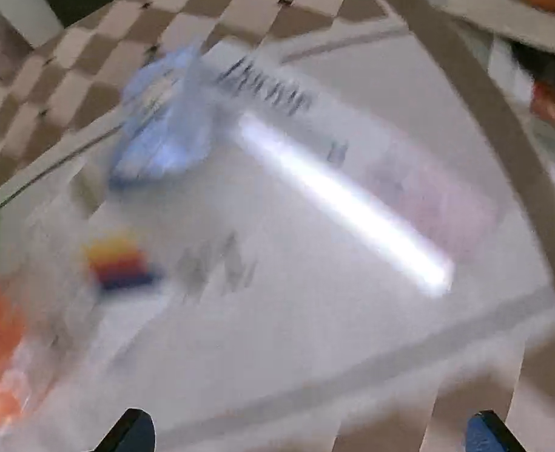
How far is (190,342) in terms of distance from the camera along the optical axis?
21.9 centimetres

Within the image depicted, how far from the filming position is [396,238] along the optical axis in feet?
0.726

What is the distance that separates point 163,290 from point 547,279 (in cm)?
25.2

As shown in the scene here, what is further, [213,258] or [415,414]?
[213,258]

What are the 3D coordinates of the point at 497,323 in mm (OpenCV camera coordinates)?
(134, 54, 195)

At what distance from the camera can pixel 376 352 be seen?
7.93 inches

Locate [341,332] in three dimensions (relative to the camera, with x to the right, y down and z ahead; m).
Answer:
(0.037, 0.061, 0.208)

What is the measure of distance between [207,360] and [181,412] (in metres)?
0.038

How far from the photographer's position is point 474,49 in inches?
10.36

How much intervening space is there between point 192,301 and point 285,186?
0.308 ft

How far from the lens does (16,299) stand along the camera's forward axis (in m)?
0.250

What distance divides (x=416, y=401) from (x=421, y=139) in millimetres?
171

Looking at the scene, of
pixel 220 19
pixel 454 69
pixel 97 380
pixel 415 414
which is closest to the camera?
pixel 415 414

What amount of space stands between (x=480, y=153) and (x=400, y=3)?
16.8 cm

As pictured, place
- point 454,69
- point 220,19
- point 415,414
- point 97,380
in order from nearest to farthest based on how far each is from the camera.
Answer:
point 415,414 < point 97,380 < point 454,69 < point 220,19

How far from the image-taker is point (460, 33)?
0.271m

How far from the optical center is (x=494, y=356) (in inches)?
7.44

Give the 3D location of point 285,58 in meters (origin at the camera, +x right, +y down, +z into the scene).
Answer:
(0.004, -0.135, 0.279)

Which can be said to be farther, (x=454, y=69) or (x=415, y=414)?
(x=454, y=69)

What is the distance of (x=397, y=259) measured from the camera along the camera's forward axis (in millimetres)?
217

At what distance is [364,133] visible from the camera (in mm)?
248

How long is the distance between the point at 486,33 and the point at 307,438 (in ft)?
1.165
